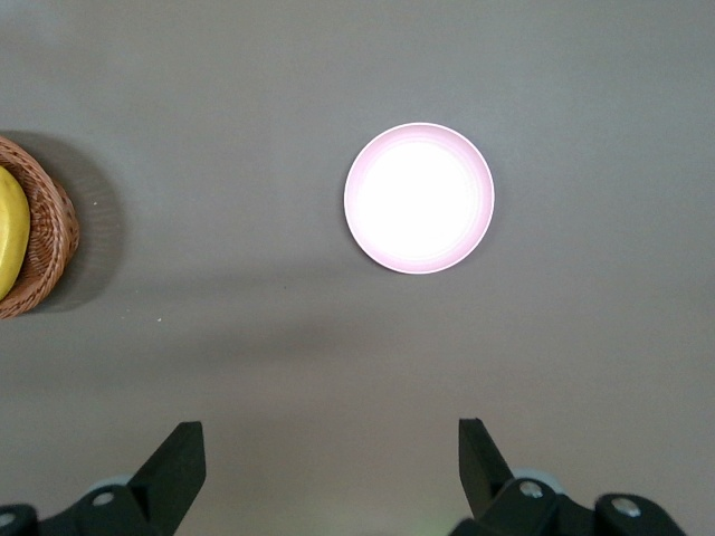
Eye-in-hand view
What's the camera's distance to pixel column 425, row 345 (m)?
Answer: 0.620
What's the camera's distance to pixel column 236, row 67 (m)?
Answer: 0.564
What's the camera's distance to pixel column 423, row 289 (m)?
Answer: 0.607
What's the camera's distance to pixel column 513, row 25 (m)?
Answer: 0.550
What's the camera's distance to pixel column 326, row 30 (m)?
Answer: 0.555
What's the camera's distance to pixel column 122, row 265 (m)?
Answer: 0.610
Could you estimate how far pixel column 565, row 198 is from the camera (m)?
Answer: 0.583
